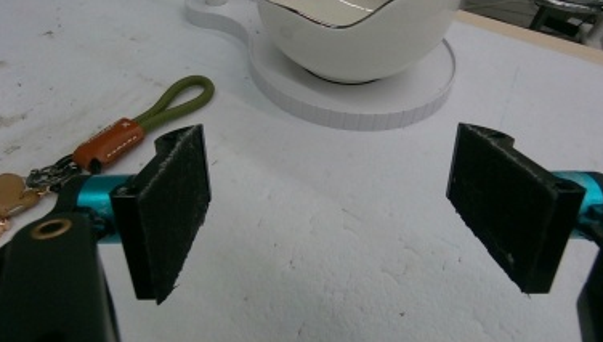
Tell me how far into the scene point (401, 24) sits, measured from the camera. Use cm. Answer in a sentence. The camera is separated from point (401, 24) by 18.9 cm.
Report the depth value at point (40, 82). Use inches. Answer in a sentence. Point (40, 82) is at a depth of 10.1 in.
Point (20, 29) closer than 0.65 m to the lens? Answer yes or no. yes
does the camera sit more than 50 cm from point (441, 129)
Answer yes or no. no
